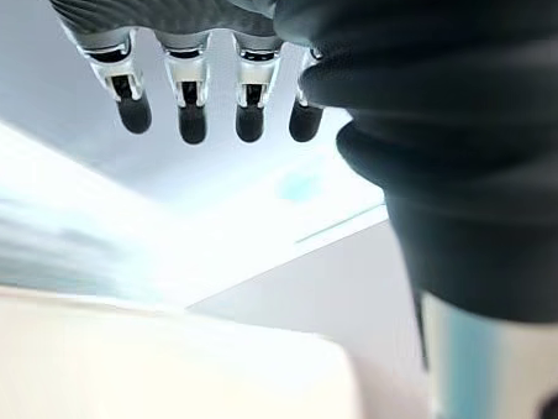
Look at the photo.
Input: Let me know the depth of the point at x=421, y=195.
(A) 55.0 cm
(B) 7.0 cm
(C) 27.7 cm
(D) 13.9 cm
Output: (B) 7.0 cm
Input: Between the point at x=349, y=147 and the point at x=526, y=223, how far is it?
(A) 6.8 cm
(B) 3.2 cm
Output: (B) 3.2 cm
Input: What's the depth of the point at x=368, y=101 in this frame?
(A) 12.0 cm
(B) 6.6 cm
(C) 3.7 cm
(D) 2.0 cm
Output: (B) 6.6 cm
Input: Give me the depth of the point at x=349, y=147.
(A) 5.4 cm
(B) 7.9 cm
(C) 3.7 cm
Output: (B) 7.9 cm
